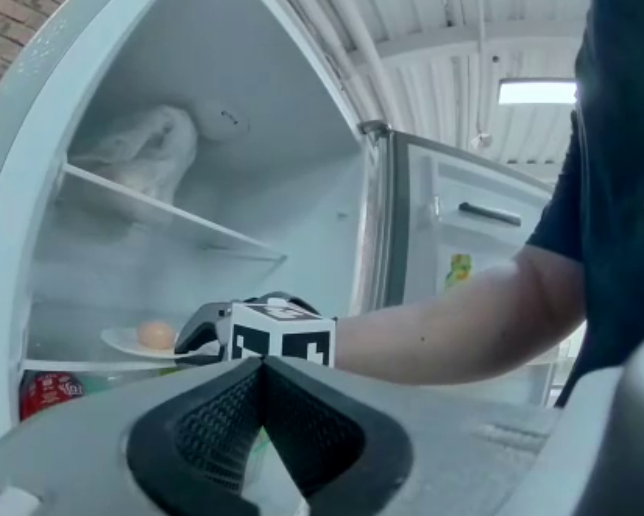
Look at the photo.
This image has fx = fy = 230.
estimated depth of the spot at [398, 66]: 142 cm
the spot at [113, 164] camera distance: 26 cm
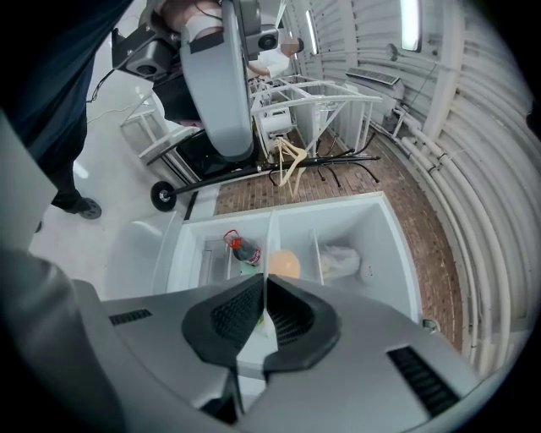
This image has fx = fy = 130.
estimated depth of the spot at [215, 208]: 133 cm
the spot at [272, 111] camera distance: 98 cm
